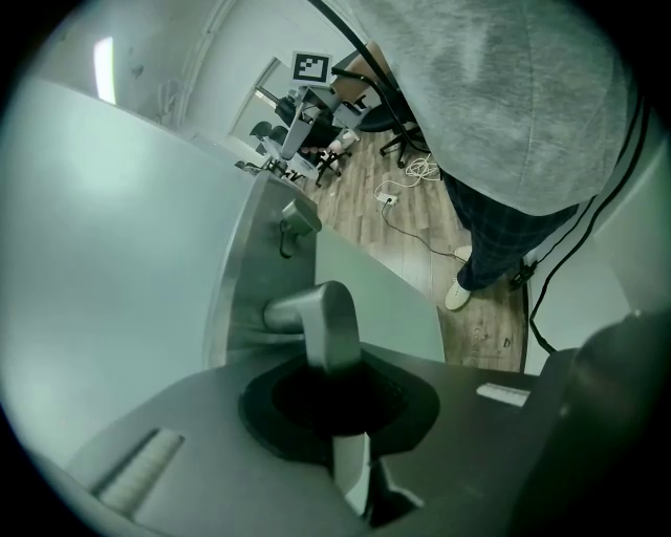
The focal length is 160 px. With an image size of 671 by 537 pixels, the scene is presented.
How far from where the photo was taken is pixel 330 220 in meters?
1.67

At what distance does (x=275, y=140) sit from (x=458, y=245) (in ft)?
6.38

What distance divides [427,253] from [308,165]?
1579mm

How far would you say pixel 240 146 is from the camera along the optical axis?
2.63m

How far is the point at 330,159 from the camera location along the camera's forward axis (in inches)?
73.98

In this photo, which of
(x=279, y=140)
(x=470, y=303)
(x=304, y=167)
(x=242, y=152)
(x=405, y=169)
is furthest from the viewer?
(x=242, y=152)

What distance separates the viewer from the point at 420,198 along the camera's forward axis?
105.0cm

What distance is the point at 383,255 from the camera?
1.13 metres

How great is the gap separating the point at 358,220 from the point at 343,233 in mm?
185

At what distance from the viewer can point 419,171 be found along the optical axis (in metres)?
1.11

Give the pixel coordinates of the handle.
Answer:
(320, 320)

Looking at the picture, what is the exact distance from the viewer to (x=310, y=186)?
7.446 ft

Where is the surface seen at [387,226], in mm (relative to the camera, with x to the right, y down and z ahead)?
(400, -300, 1180)

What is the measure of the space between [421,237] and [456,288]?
41.3 centimetres

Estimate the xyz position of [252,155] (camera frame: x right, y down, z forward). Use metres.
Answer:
(-1.849, -2.388, 2.814)

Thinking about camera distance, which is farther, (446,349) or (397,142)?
(397,142)

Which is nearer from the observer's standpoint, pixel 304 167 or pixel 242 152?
pixel 304 167

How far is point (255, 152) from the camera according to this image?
2.86 meters
